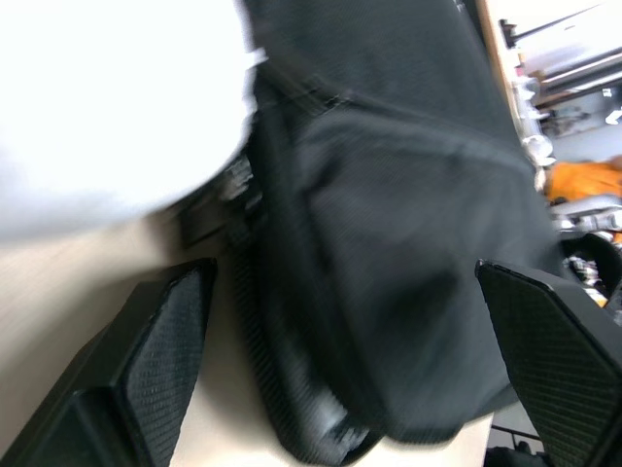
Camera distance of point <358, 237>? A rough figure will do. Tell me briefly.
9 cm or so.
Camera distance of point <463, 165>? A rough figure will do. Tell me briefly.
13 cm or so.
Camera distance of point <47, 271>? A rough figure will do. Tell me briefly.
7 cm or so.
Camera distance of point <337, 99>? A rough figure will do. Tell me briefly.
9 cm or so.
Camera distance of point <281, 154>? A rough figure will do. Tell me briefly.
8 cm or so.
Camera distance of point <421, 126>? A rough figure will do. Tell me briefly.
12 cm or so.
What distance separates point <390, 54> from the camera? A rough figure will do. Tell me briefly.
Close to 12 cm.
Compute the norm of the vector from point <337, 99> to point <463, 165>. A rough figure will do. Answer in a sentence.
I get 6 cm.
